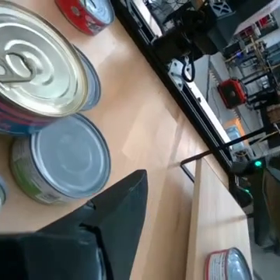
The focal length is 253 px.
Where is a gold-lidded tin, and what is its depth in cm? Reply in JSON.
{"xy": [24, 65], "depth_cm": 16.7}
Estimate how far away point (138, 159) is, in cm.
36.2
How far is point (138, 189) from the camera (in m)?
0.091
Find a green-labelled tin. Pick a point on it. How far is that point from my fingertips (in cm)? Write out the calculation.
Where the fingertips would meet: at (202, 181), depth ≈ 10.9 cm
Green-labelled tin: at (63, 164), depth ≈ 21.4 cm
Forward = object depth − fingertip depth = 21.4 − 10.9 = 10.5 cm
Right of the fingertips ≈ -10.8 cm
Down from the fingertips ≈ 0.3 cm
Distance = √(forward² + right² + down²) = √(10.5² + (-10.8)² + 0.3²) = 15.1 cm
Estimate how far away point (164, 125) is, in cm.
47.1
